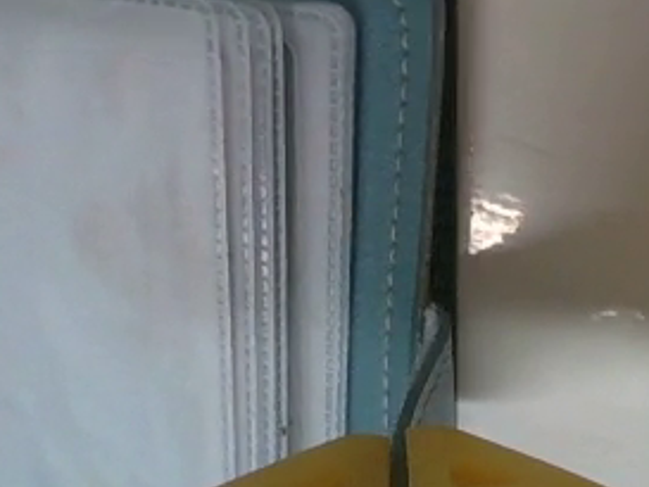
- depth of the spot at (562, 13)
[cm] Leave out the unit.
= 10.2
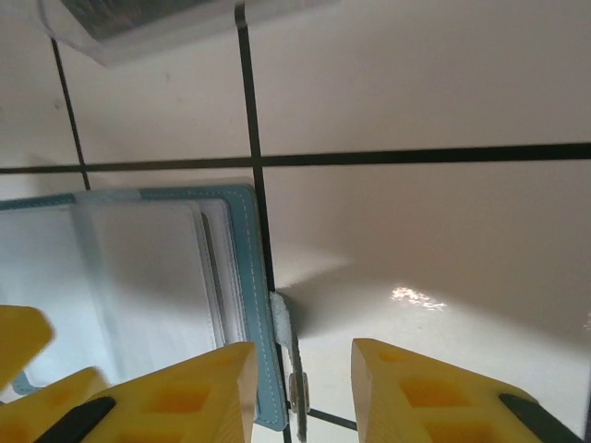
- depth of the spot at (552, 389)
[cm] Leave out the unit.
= 10.0
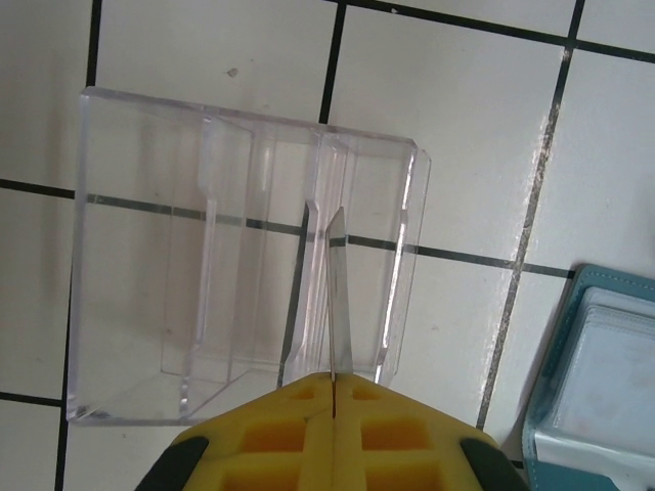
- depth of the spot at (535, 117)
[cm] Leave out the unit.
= 17.8
